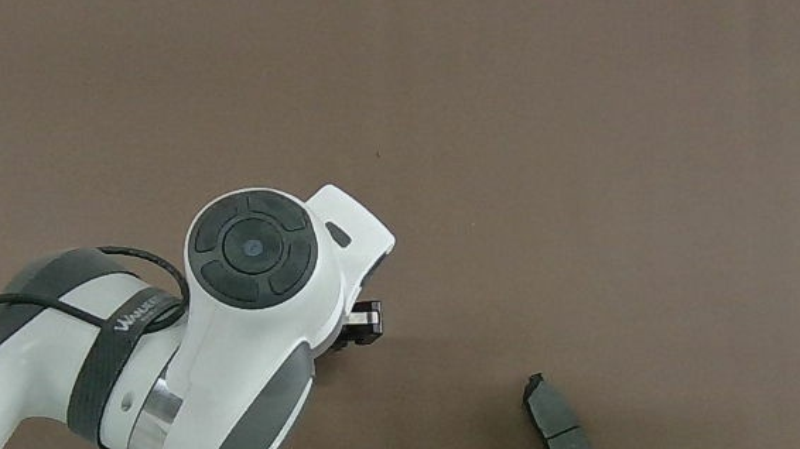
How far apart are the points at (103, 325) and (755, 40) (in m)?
0.70
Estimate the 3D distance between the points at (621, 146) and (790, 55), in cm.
19.1
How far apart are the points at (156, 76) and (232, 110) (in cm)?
8.1
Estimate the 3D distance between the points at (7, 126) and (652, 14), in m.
0.62
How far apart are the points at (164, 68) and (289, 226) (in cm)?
45.6
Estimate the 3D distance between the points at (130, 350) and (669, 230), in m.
0.55
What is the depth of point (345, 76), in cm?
91.6
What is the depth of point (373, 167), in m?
0.90
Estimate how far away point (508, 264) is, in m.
0.89
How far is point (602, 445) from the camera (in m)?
0.87
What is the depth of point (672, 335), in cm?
88.5
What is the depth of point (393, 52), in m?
0.92
